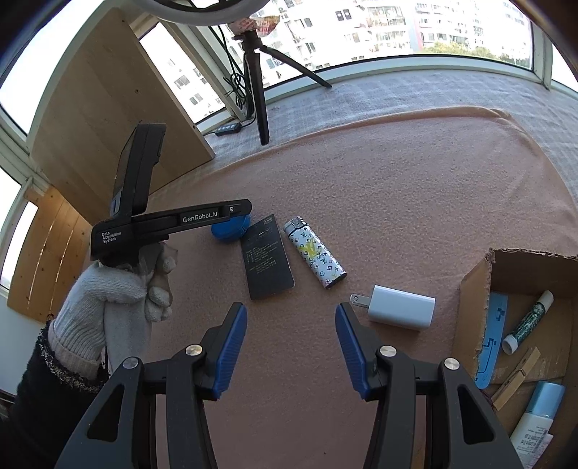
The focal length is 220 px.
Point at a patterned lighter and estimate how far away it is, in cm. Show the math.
Location: (314, 258)
Edge pixels: (303, 259), (324, 244)
Size in pixels = √((324 - 303)² + (259 - 244)²) = 26 px
Actual size ≈ 2.3 cm
Depth = focal length × actual size / size in pixels = 220 × 2.3 / 26 = 19.5 cm
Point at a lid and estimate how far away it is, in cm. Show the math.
Location: (229, 229)
Edge pixels: (213, 236), (251, 222)
Size in pixels = √((251 - 213)² + (236 - 222)²) = 40 px
Actual size ≈ 5.0 cm
Depth = focal length × actual size / size in pixels = 220 × 5.0 / 40 = 27.5 cm
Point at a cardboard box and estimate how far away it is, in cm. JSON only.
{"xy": [473, 285], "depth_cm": 11.1}
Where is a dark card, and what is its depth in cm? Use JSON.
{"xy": [267, 262], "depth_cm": 23.1}
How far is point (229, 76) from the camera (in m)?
0.32
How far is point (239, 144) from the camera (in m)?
0.37
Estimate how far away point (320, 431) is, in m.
0.14
